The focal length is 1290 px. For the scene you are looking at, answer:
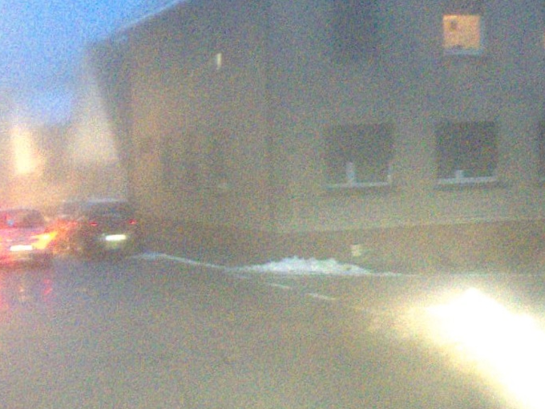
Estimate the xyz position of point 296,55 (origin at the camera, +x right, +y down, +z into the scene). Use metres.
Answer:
(0.57, -3.28, 30.03)

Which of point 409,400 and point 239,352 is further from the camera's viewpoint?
point 239,352

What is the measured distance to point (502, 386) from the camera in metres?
11.0

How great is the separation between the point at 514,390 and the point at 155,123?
3162 centimetres

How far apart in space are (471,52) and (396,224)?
458 cm

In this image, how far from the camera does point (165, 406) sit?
10.3 m

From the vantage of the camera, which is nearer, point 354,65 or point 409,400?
point 409,400

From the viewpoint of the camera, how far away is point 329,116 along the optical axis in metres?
30.3

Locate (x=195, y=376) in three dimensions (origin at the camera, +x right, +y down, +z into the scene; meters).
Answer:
(-0.70, 1.52, 12.19)

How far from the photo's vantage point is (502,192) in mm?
31820

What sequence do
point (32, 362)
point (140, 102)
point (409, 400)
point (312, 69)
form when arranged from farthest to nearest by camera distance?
point (140, 102)
point (312, 69)
point (32, 362)
point (409, 400)

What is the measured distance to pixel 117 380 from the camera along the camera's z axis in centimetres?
1196

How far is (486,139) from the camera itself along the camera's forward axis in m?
31.9

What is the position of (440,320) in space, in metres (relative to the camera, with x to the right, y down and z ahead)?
(1.83, 1.21, 14.00)

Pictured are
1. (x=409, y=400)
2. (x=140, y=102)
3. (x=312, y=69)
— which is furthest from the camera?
(x=140, y=102)

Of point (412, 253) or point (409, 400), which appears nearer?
point (409, 400)

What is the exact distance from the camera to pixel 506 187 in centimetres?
3193

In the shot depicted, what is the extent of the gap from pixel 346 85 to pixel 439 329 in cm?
1727

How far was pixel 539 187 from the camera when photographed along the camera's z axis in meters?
32.1

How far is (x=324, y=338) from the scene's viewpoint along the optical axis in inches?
599

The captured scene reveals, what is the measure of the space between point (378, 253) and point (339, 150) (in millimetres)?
2513

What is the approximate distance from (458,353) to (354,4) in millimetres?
19244

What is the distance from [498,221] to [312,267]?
568 centimetres
